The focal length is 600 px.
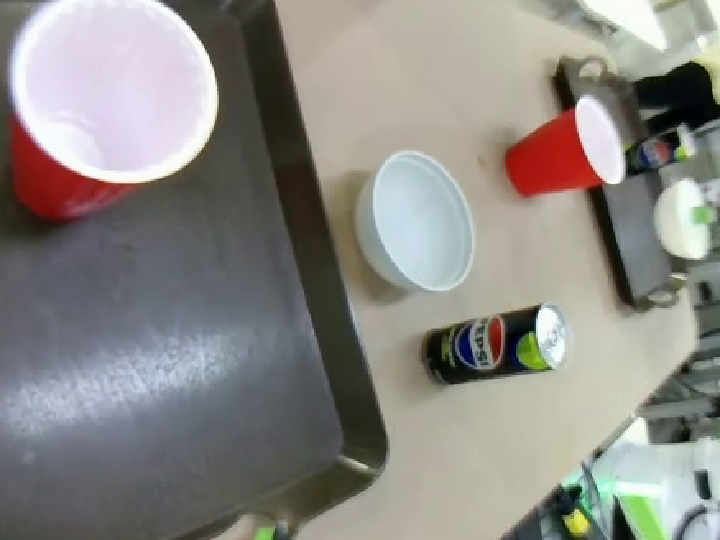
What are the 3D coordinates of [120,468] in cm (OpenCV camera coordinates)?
(-14.1, 11.3, 31.6)

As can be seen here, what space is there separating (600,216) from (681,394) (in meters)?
1.804

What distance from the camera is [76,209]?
0.956 feet

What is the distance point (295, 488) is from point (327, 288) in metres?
0.142

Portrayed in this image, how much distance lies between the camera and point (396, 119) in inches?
21.61

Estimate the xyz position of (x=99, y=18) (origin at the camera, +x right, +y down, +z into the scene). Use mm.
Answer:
(-124, -118, 248)

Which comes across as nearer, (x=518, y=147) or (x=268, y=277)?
(x=268, y=277)

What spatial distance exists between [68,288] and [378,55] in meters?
0.367

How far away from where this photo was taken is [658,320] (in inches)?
35.59

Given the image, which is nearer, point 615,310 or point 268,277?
point 268,277

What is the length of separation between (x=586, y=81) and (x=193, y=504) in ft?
2.615

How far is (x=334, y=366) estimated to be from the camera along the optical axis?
42.8cm

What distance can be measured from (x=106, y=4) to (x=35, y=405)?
20.8 cm

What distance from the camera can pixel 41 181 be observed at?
0.250m

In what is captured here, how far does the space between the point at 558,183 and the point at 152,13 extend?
48.1cm

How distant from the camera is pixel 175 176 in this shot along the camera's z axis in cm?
38.3

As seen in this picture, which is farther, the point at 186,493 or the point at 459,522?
the point at 459,522

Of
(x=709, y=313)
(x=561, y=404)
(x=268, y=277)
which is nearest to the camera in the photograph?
(x=268, y=277)

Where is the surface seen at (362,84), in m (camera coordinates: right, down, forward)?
(0.000, -0.167, 0.523)

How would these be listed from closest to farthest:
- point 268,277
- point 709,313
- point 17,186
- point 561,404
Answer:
point 17,186, point 268,277, point 561,404, point 709,313

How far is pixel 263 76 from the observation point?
42.6 centimetres

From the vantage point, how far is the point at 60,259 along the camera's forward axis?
1.039 feet

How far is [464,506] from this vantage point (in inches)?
19.62
